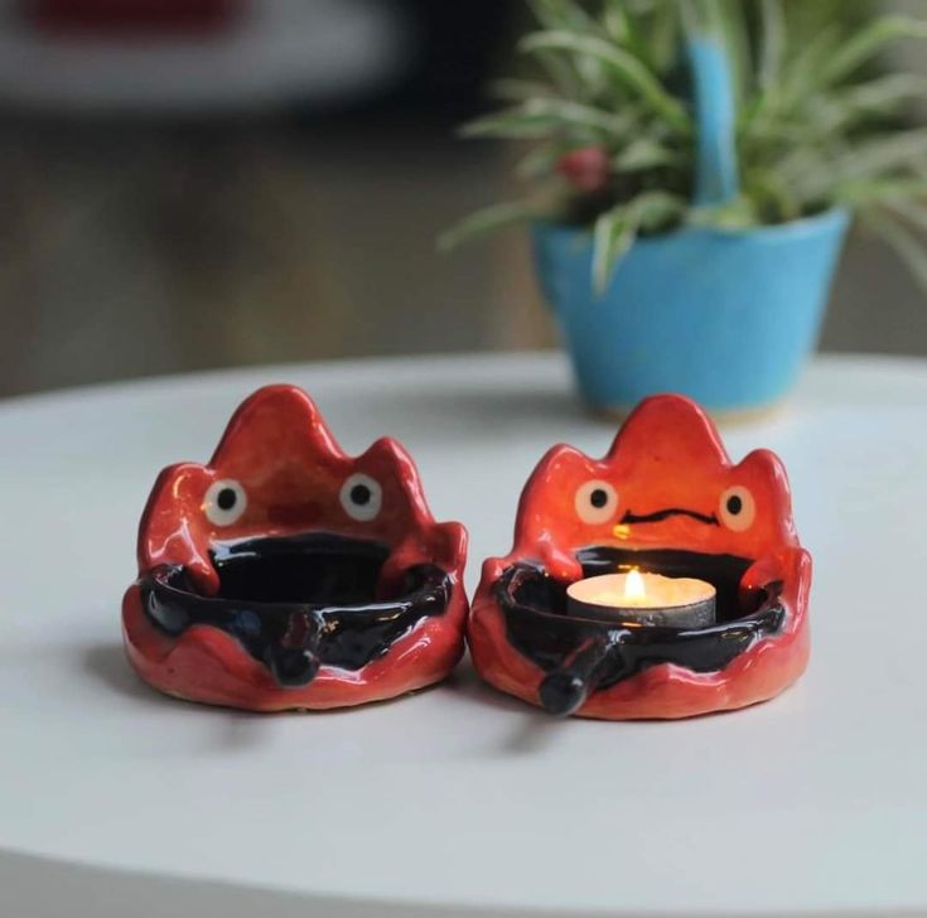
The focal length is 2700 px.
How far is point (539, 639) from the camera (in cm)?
66.7
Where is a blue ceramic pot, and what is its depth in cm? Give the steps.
Position in the image: (694, 312)
Edges: (558, 322), (827, 296)
Apparent size = √((827 − 558)² + (322 − 296)²) = 270 px
True size ≈ 9.9 cm
Depth = focal length × true size ÷ apparent size = 2700 × 9.9 ÷ 270 = 99.0 cm
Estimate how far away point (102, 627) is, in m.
0.751
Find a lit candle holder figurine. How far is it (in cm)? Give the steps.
Position in the image: (648, 576)
Edges: (472, 657), (790, 511)
Apparent size = √((790 − 472)² + (657 − 511)²) = 350 px
True size ≈ 9.1 cm
Depth = focal length × true size ÷ apparent size = 2700 × 9.1 ÷ 350 = 70.2 cm
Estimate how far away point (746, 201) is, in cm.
97.5
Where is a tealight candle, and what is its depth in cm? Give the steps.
Position in the image: (643, 599)
Edges: (566, 594), (714, 604)
Apparent size = √((714 − 566)² + (604 − 594)²) = 148 px
True size ≈ 3.8 cm
Depth = focal length × true size ÷ apparent size = 2700 × 3.8 ÷ 148 = 69.3 cm
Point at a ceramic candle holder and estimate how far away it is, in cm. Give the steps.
Position in the image: (294, 570)
Edges: (140, 565), (460, 575)
Apparent size = √((460 − 140)² + (575 − 565)²) = 320 px
True size ≈ 8.5 cm
Depth = focal length × true size ÷ apparent size = 2700 × 8.5 ÷ 320 = 71.7 cm
